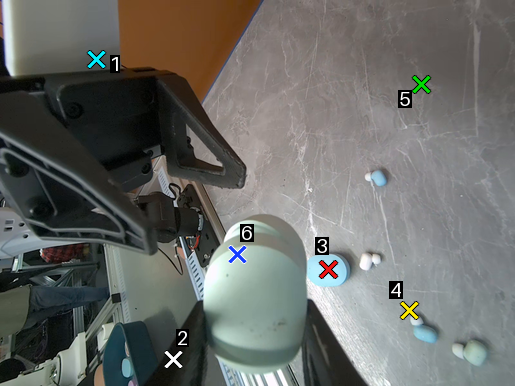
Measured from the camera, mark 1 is 12 centimeters away.
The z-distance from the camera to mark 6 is 8 centimeters.
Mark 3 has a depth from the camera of 30 centimeters.
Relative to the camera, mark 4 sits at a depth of 27 centimeters.
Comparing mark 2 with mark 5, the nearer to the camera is mark 2.
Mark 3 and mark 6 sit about 26 centimeters from each other.
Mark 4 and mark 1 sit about 37 centimeters from each other.
